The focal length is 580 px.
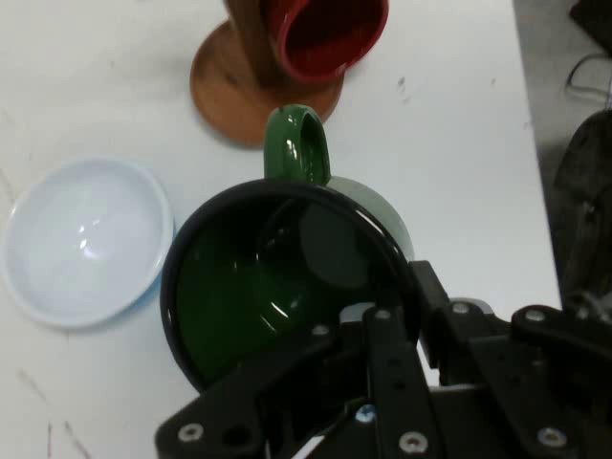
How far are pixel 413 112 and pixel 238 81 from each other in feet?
0.539

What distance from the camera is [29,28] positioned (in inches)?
24.59

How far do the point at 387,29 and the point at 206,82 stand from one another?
0.180 m

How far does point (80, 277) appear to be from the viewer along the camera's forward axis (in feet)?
1.638

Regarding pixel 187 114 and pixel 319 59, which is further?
pixel 187 114

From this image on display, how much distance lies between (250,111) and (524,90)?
0.244 m

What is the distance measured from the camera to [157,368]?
48.2 cm

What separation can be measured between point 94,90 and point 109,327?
243mm

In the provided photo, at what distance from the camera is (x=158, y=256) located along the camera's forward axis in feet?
1.458

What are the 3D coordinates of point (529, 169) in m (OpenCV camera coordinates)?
(0.187, -0.050, 0.489)

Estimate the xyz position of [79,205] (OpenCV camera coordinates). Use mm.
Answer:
(-197, -20, 505)

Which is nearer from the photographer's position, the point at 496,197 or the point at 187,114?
the point at 496,197

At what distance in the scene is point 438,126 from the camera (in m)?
0.515

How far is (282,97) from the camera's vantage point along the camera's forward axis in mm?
530

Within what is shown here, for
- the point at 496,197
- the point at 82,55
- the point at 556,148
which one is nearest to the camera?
the point at 496,197

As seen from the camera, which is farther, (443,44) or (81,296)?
(443,44)

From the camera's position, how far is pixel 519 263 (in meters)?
0.467

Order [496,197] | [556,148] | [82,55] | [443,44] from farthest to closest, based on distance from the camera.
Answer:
[556,148], [82,55], [443,44], [496,197]

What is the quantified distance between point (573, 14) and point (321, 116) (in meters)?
0.828

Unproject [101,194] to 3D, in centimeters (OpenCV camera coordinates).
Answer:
(-17.8, -3.0, 50.6)

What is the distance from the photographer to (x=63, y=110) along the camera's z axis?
1.908 feet

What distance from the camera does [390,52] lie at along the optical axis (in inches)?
21.49

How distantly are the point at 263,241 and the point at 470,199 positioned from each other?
0.290m
